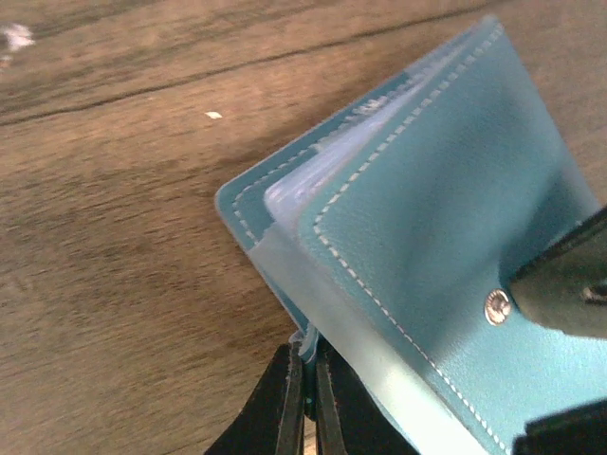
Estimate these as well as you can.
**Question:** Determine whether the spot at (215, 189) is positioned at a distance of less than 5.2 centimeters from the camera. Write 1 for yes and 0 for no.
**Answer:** 0

